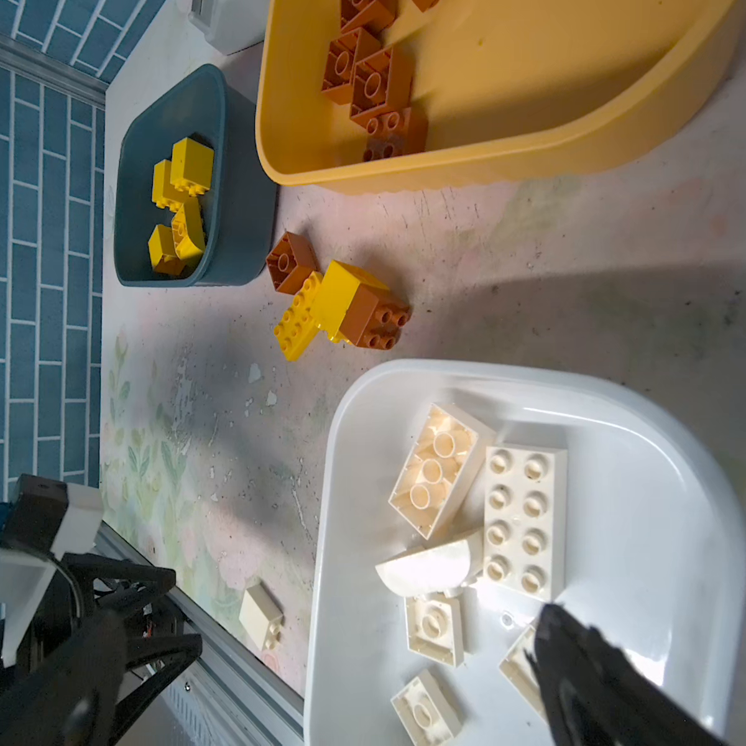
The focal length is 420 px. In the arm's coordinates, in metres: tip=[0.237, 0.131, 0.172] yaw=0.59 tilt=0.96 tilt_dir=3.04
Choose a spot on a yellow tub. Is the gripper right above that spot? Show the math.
Yellow tub: pixel (557, 86)
Going straight down, the gripper lands at: (547, 525)
Offset right in the image ≈ 0.010 m
Offset up in the image ≈ 0.197 m
Image right, in the arm's axes = (cos(yaw), sin(yaw)) = (cos(0.59), sin(0.59)) = (0.831, 0.556)
Image up, in the arm's axes = (-sin(yaw), cos(yaw)) = (-0.556, 0.831)
Move = offset right × image right + offset up × image up = 0.010 × (0.831, 0.556) + 0.197 × (-0.556, 0.831) = (-0.101, 0.169) m
Goal = tip + move = (0.237, 0.131) + (-0.101, 0.169) = (0.136, 0.300) m
Length of the move = √((-0.101)² + 0.169²) = 0.197 m
Lined up (within 0.02 m)? 0.197 ≥ 0.02, so no
